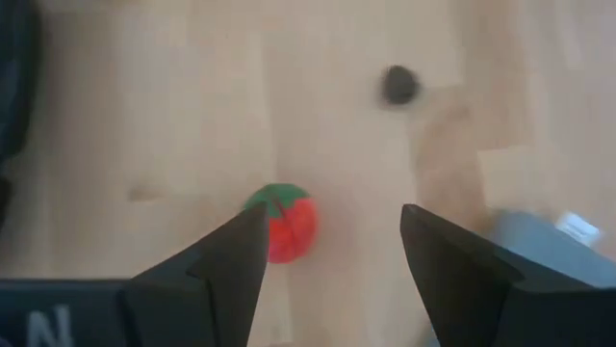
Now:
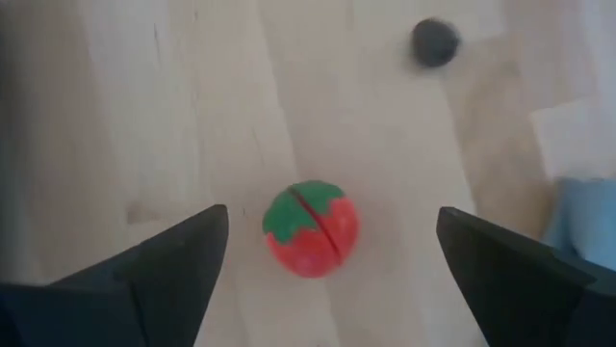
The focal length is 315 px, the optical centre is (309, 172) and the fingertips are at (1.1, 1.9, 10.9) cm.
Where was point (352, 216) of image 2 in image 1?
[312, 215]
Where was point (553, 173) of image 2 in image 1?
[492, 203]
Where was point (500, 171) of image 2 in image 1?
[445, 195]
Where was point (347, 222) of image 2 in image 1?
[307, 219]
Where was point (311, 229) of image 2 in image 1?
[279, 222]
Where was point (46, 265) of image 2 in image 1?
[59, 227]
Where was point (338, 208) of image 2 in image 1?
[300, 207]
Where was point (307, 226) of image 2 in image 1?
[276, 219]
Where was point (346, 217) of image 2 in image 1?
[307, 215]
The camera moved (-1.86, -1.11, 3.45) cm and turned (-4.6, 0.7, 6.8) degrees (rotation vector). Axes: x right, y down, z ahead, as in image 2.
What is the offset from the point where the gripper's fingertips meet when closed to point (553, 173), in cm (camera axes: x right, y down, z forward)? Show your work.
In image 1: (492, 203)
Lens distortion: small
Corrected for the turn = (492, 203) rotated by (4.6, -0.7, -6.8) degrees = (487, 156)
Shift in x = 487 - 553 = -66 px
Pixels from centre = 487 - 309 = 178 px
Depth = (focal length * move right - pixels from centre * move ahead) / shift = (315 * (-1.86) - 178 * 3.45) / (-66) = (-585.9 - 614.1) / (-66) = -1200 / (-66) = 18.2 cm
Right of the camera ≈ 14.3 cm
Down from the camera ≈ 0.1 cm
Offset = (right, down, depth) - fingertips = (14.3, 0.1, 18.2) - (1.1, 1.9, 10.9) = (13.2, -1.8, 7.3) cm
Is that point where the fingertips would close? no
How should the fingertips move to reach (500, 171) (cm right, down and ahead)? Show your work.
In image 1: (445, 195)
Lens distortion: small
Corrected for the turn = (445, 195) rotated by (4.6, -0.7, -6.8) degrees = (441, 154)
Shift in x = 441 - 500 = -59 px
Pixels from centre = 441 - 309 = 132 px
Depth = (focal length * move right - pixels from centre * move ahead) / shift = (315 * (-1.86) - 132 * 3.45) / (-59) = (-585.9 - 455.4) / (-59) = -1041.3 / (-59) = 17.6 cm
Right of the camera = (x - centre x) * depth / focal length = (500 - 309) * 17.6 / 315 = 10.7 cm
Down from the camera = (y - centre y) * depth / focal length = (171 - 172) * 17.6 / 315 = -0.1 cm
Offset = (right, down, depth) - fingertips = (10.7, -0.1, 17.6) - (1.1, 1.9, 10.9) = (9.6, -2.0, 6.7) cm
Is that point where the fingertips would close? no
